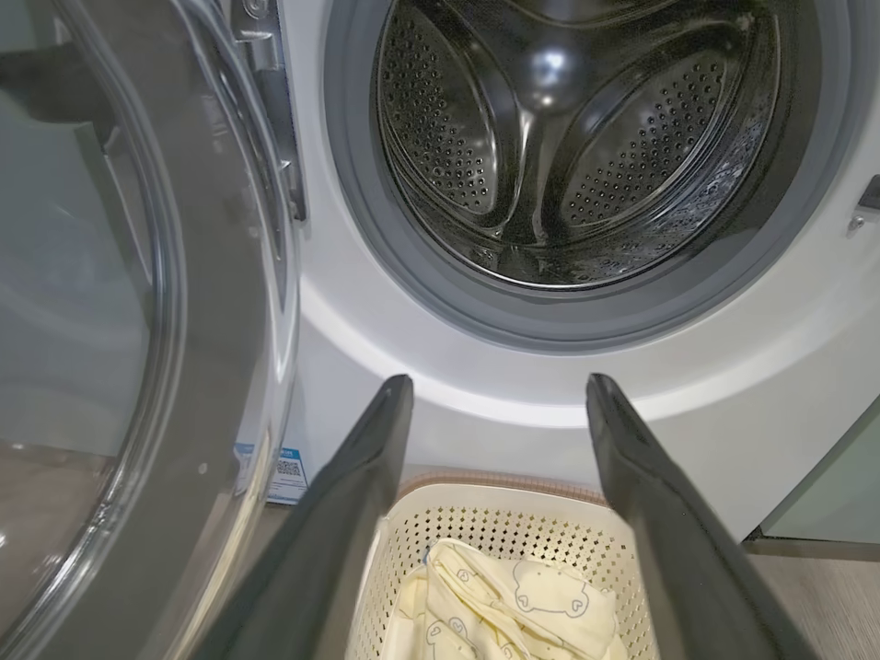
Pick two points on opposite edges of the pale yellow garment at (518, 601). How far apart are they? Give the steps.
Actual size ≈ 21.8 cm
Edge pixels: (398, 601), (614, 601)
Apparent size = 614 − 398 = 216 px
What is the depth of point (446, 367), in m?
0.408
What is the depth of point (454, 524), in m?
0.489
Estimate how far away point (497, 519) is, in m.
0.489
